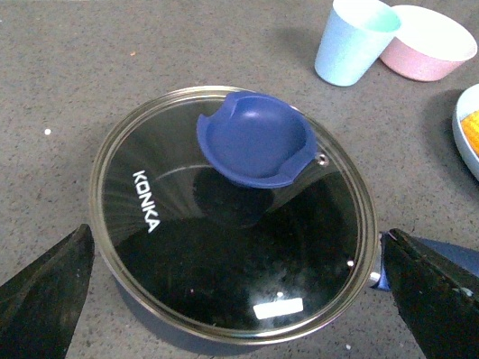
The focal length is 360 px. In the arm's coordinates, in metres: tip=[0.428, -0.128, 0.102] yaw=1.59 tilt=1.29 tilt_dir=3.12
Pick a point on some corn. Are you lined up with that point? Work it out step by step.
Corn: at (475, 126)
Where the gripper would land if it went straight down: (191, 336)
Gap right in the picture ≈ 0.291 m
Gap up in the picture ≈ 0.225 m
Picture right, in the arm's axes = (cos(yaw), sin(yaw)) = (cos(1.59), sin(1.59)) = (-0.019, 1.000)
Picture up, in the arm's axes = (-sin(yaw), cos(yaw)) = (-1.000, -0.019)
Move = gap right × picture right + gap up × picture up = 0.291 × (-0.019, 1.000) + 0.225 × (-1.000, -0.019) = (-0.231, 0.287) m
Target = tip + move = (0.428, -0.128) + (-0.231, 0.287) = (0.197, 0.159) m
Distance to move = √((-0.231)² + 0.287²) = 0.368 m
Lined up (within 0.02 m)? 0.368 ≥ 0.02, so no
